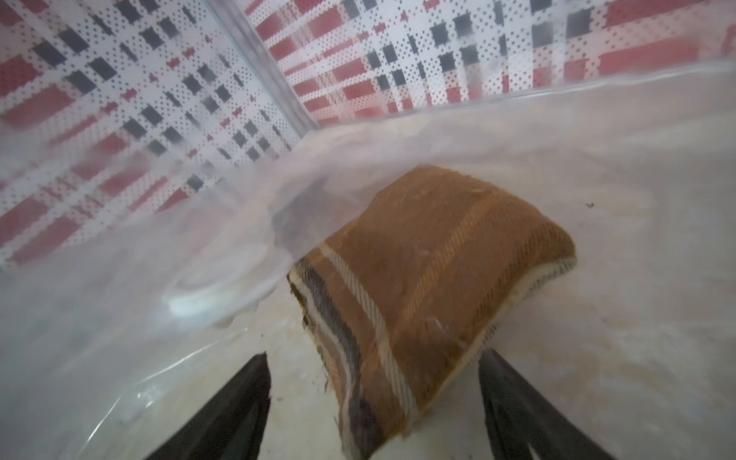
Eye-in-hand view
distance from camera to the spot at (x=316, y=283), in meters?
I'd estimate 0.157 meters.
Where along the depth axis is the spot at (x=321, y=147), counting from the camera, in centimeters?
The camera is 48.3 centimeters from the spot at (x=321, y=147).
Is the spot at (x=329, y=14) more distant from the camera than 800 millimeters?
No.
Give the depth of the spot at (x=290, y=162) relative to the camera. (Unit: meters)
It's roughly 0.506 meters from the lens.
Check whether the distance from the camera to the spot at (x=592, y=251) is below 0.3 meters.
Yes.
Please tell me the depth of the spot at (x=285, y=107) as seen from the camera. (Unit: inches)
Roughly 21.2 inches from the viewpoint.
